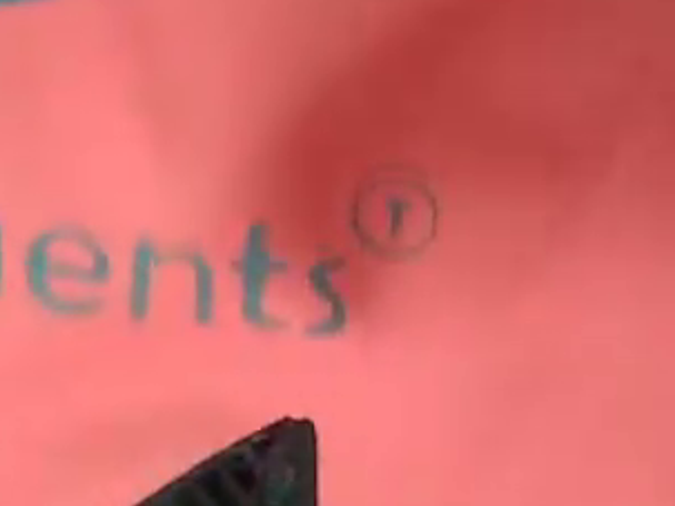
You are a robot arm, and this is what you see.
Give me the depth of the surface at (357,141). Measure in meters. 0.157 m.
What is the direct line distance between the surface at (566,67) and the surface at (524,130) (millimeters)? 11 mm.
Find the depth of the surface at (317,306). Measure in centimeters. 16.6 cm.
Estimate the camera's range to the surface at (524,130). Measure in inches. 6.1 in.
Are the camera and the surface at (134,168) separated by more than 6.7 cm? Yep.
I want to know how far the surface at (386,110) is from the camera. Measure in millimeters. 156 mm.
